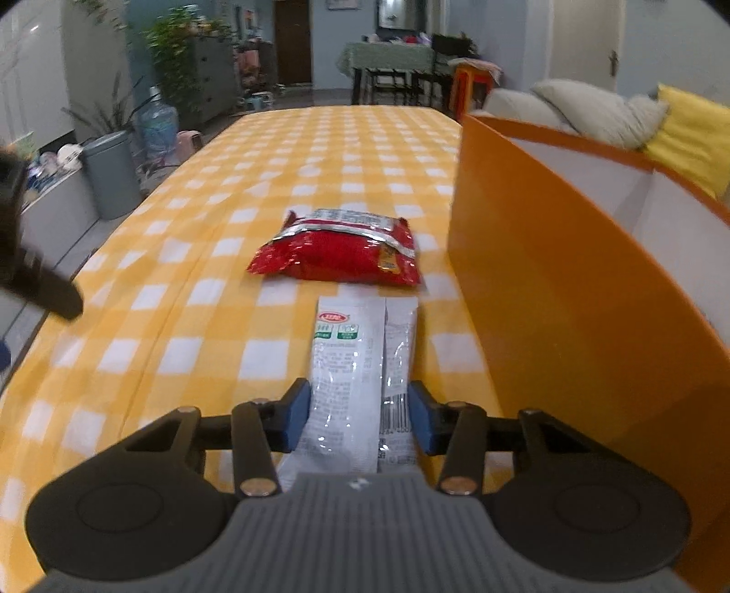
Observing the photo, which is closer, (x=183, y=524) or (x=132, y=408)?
(x=183, y=524)

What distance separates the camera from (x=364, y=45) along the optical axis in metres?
2.439

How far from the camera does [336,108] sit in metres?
0.871

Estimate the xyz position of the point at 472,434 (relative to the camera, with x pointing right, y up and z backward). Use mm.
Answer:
(28, -32, -76)

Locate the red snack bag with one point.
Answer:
(338, 253)

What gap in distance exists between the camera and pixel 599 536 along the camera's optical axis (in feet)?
0.114

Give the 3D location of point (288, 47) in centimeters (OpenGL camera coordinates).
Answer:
(-106.6, 388.1, -401.8)

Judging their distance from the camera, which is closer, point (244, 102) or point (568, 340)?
point (568, 340)

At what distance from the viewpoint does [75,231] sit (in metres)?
1.168

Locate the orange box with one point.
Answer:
[548, 310]

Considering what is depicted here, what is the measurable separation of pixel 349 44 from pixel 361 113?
8.142ft

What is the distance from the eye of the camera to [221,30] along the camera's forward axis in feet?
8.232

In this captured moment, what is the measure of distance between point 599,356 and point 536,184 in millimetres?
79

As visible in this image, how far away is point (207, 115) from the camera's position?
2.579 meters

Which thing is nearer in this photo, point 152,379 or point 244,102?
point 152,379

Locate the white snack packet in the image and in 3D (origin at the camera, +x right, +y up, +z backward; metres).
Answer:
(361, 361), at (0.001, -0.025, -0.150)

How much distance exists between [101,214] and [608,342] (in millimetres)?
1891

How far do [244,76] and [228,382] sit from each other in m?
5.238

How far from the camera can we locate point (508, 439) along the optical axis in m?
0.082

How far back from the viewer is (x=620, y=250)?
8.3cm
